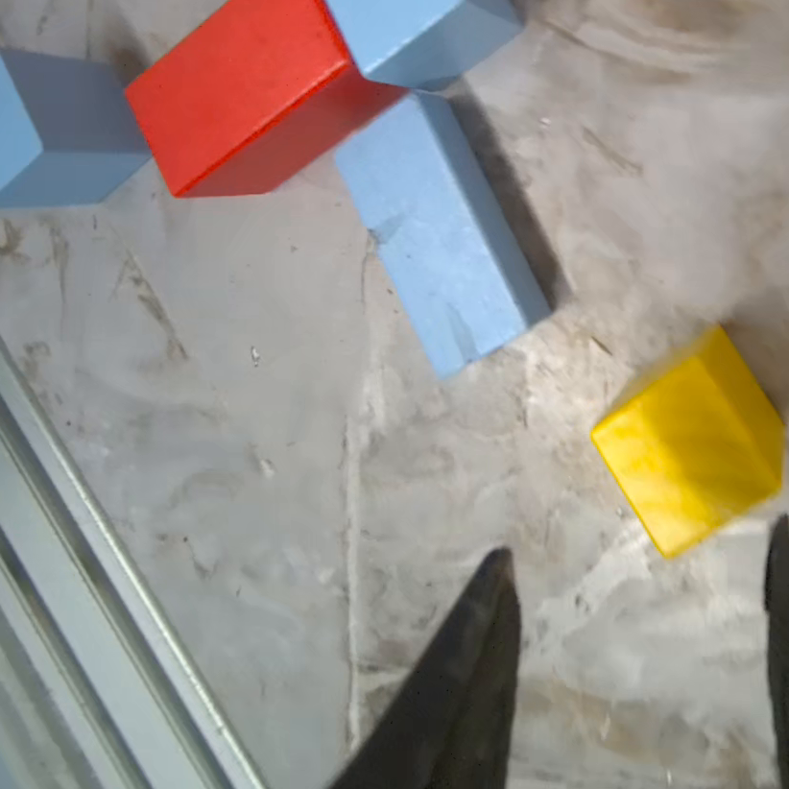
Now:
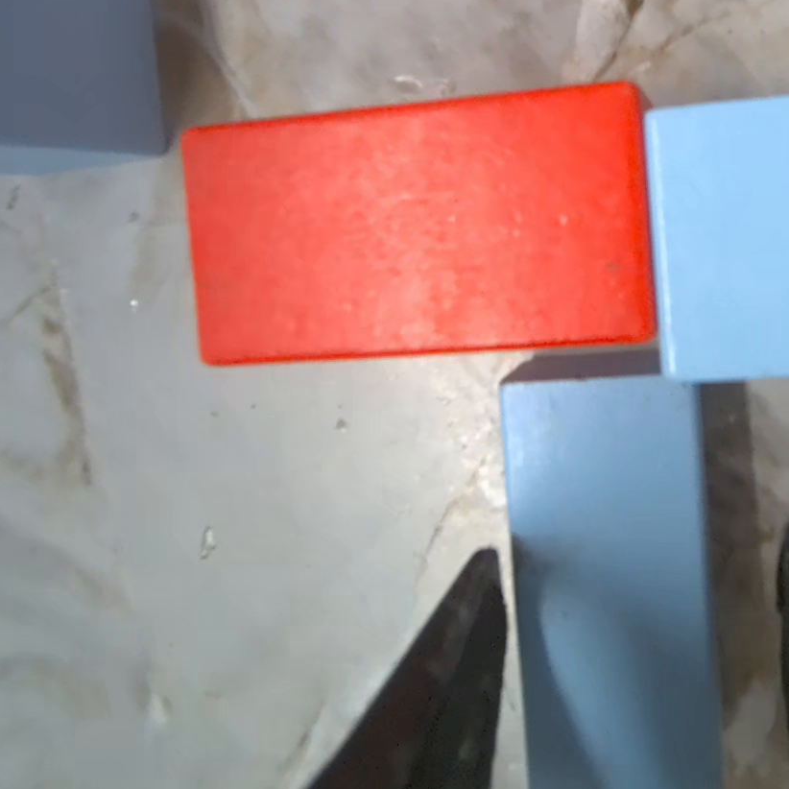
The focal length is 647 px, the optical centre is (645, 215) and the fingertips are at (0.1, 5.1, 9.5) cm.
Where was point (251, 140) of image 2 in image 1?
[153, 76]
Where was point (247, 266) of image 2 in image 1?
[173, 136]
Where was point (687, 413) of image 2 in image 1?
[420, 112]
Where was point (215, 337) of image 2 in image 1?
[173, 180]
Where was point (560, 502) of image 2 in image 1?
[383, 200]
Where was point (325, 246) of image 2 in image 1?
[201, 105]
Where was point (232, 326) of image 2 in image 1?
[178, 170]
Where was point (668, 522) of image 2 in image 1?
[433, 176]
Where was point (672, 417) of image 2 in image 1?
[413, 118]
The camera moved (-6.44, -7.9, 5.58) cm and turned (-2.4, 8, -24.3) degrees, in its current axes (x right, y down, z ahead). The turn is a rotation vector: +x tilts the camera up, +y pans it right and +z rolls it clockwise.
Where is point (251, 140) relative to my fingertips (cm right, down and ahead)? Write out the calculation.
In image 1: (153, 76)
Lens distortion: small
Corrected for the turn = (153, 76) rotated by (2.4, -8, 24.3) degrees = (112, -209)
Shift in y = -209 - 140 = -349 px
Pixels from centre = -209 - 215 = -424 px
Depth = (focal length * move down - pixels from centre * move ahead) / shift = (647 * (-7.9) - (-424) * 5.58) / (-349) = (-5111.3 - (-2365.92)) / (-349) = -2745.38 / (-349) = 7.9 cm
Right of the camera = (x - centre x) * depth / focal length = (251 - 645) * 7.9 / 647 = -4.8 cm
Down from the camera = (y - centre y) * depth / focal length = (140 - 215) * 7.9 / 647 = -0.9 cm
Offset = (right, down, depth) - fingertips = (-4.8, -0.9, 7.9) - (0.1, 5.1, 9.5) = (-4.9, -6.0, -1.6) cm
If I closed now, would that point be between the fingertips? no
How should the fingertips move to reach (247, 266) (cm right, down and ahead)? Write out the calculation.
In image 1: (173, 136)
Lens distortion: small
Corrected for the turn = (173, 136) rotated by (2.4, -8, 24.3) degrees = (107, -135)
Shift in y = -135 - 266 = -401 px
Pixels from centre = -135 - 215 = -350 px
Depth = (focal length * move down - pixels from centre * move ahead) / shift = (647 * (-7.9) - (-350) * 5.58) / (-401) = (-5111.3 - (-1953)) / (-401) = -3158.3 / (-401) = 7.9 cm
Right of the camera = (x - centre x) * depth / focal length = (247 - 645) * 7.9 / 647 = -4.9 cm
Down from the camera = (y - centre y) * depth / focal length = (266 - 215) * 7.9 / 647 = 0.6 cm
Offset = (right, down, depth) - fingertips = (-4.9, 0.6, 7.9) - (0.1, 5.1, 9.5) = (-5.0, -4.5, -1.6) cm
If I closed now, would that point be between the fingertips? no
